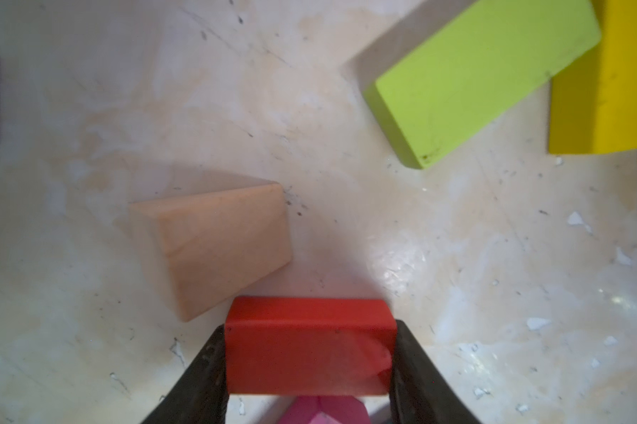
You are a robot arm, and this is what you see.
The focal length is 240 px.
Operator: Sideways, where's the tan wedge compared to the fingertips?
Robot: 0.026 meters left
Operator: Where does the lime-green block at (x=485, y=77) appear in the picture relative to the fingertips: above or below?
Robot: above
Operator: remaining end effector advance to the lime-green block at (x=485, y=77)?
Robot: ~0.014 meters
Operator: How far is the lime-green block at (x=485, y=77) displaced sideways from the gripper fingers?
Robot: 0.052 meters right
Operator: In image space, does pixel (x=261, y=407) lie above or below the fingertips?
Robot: below
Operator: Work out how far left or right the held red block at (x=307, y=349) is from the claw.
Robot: 0.001 meters right
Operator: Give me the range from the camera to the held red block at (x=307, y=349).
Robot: ~0.083 meters
